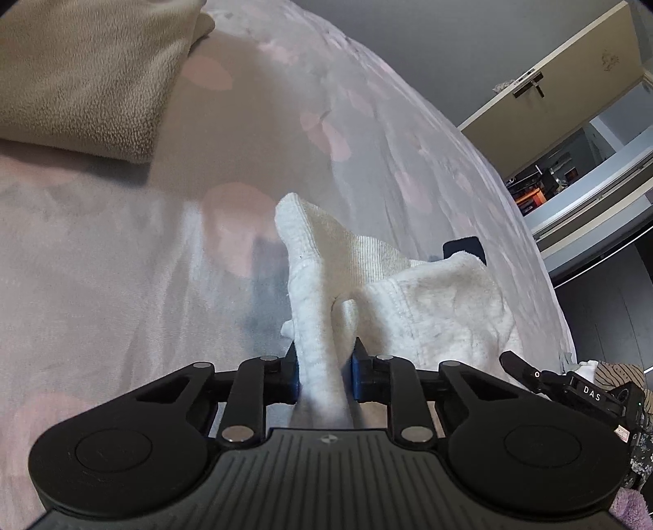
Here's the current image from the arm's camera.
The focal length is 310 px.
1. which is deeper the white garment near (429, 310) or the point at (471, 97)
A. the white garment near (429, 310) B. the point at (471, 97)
B.
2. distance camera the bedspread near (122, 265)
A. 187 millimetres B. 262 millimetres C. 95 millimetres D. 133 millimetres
D.
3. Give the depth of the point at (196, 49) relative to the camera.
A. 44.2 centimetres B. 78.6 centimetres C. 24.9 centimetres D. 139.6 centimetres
C.
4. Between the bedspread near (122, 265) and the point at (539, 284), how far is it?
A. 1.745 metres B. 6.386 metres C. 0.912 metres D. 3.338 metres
C.
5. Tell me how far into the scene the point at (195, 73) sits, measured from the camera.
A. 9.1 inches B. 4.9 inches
A.
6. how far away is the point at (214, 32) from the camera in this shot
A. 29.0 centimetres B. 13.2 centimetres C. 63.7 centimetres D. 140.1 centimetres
A.
